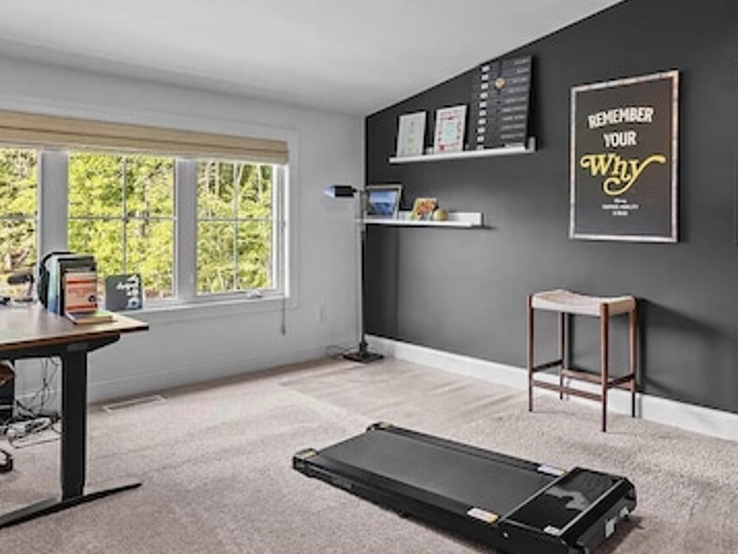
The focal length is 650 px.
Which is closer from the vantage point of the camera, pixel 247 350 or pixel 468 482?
pixel 468 482

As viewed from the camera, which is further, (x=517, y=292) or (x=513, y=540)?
(x=517, y=292)

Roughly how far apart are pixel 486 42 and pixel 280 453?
2.94 m

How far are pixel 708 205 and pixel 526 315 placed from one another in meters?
1.41

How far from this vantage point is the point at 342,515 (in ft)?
8.98

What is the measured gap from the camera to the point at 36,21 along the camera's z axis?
10.9 feet

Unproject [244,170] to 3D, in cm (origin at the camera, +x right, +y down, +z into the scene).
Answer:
(-97, -84, 504)

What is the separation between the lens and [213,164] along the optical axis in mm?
4858

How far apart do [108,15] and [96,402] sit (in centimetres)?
236

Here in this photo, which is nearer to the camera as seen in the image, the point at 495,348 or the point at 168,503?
the point at 168,503

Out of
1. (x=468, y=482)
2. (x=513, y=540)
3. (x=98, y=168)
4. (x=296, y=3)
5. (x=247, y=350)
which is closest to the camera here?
(x=513, y=540)

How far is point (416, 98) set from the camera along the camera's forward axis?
204 inches

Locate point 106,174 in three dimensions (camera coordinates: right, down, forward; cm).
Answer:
(-174, -68, 427)

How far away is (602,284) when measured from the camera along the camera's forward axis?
13.7 feet

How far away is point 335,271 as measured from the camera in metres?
5.62

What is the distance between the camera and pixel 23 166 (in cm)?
395

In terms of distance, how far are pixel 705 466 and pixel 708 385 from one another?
62cm

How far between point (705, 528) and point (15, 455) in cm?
316

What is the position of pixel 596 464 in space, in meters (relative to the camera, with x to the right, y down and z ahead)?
(1.12, 0.91, 3.30)

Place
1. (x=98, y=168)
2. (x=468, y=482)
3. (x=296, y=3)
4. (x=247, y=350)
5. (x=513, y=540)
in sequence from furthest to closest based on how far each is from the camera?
(x=247, y=350), (x=98, y=168), (x=296, y=3), (x=468, y=482), (x=513, y=540)

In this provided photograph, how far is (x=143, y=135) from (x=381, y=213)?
206 centimetres

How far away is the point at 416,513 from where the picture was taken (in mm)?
2671

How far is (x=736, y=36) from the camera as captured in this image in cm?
345
